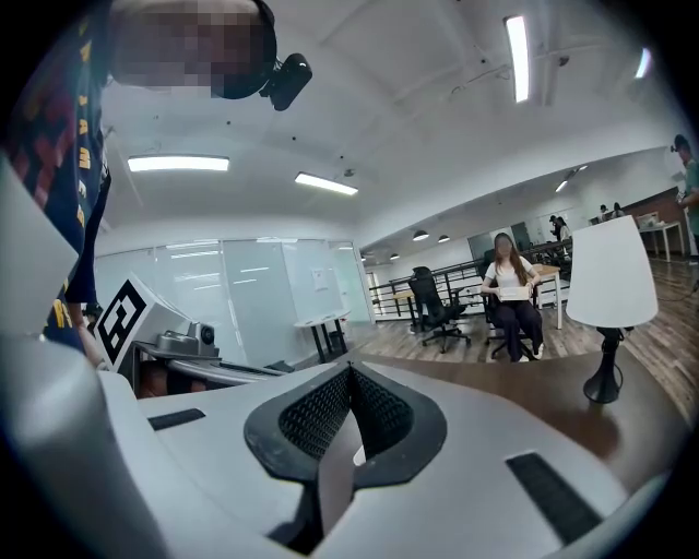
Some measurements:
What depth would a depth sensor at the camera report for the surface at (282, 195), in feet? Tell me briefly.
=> 10.3 ft or so.
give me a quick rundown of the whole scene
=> It's a wide fisheye view of an open office with white walls, glass panels and a wood-look floor. A white-shaded lamp stands on a brown table to the right, and a woman in a white top sits behind it holding a pale, flat object. Someone stands close by on the left near a black-and-white square marker, with more people and desks in the background.
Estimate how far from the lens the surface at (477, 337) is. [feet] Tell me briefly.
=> About 6.2 ft from the camera.
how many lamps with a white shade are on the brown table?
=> There is one lamp with a white shade on the table.
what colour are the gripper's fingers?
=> Black, with textured inner faces
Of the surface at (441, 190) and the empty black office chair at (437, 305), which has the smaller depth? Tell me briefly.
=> Pretty sure it's the empty black office chair at (437, 305).
